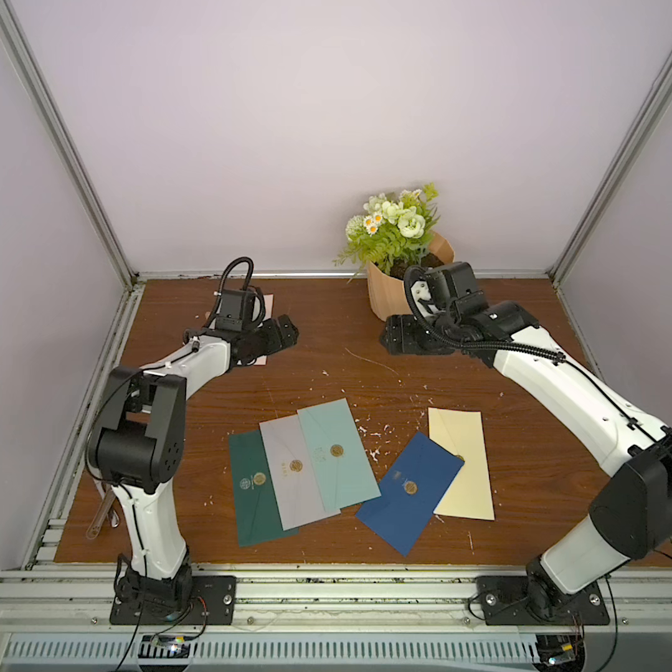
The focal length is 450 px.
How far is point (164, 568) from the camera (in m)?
0.628
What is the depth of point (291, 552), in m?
0.805
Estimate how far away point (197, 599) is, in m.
0.751
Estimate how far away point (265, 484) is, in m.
0.875
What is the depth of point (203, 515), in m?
0.851
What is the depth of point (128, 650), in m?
0.610
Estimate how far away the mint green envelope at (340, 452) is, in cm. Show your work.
Opposite edges: (317, 462), (364, 442)
Actual span: about 10.4 cm
Span in the image = sqrt((364 - 317)^2 + (462 - 442)^2) = 51 px
Depth = focal length * actual span / span in the image = 450 * 10.4 / 51 = 91.8 cm
